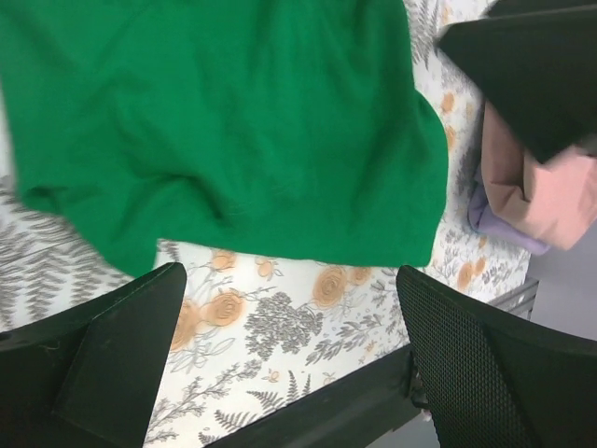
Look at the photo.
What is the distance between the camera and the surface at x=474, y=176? 444 mm
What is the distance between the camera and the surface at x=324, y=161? 277 mm
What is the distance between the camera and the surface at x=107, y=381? 90 mm
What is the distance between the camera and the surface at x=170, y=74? 198 mm
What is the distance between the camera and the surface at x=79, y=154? 186 mm
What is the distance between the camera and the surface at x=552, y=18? 142 mm
